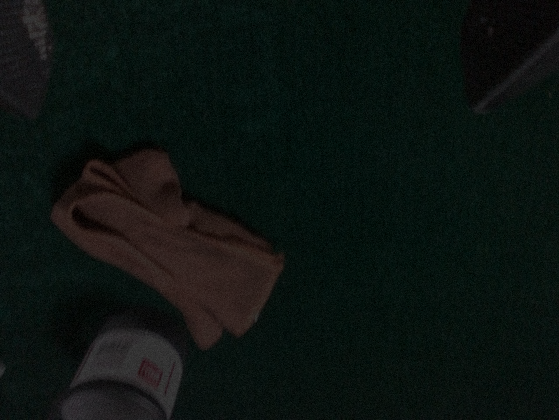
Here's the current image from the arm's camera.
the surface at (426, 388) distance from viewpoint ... 47.2cm
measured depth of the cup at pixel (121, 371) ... 38.2cm
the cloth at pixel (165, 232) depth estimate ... 36.7cm
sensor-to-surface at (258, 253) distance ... 38.3cm
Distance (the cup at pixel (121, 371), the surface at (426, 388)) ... 26.3cm
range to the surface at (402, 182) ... 37.3cm
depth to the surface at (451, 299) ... 42.2cm
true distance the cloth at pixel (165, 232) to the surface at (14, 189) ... 12.5cm
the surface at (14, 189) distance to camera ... 39.7cm
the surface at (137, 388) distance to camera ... 37.3cm
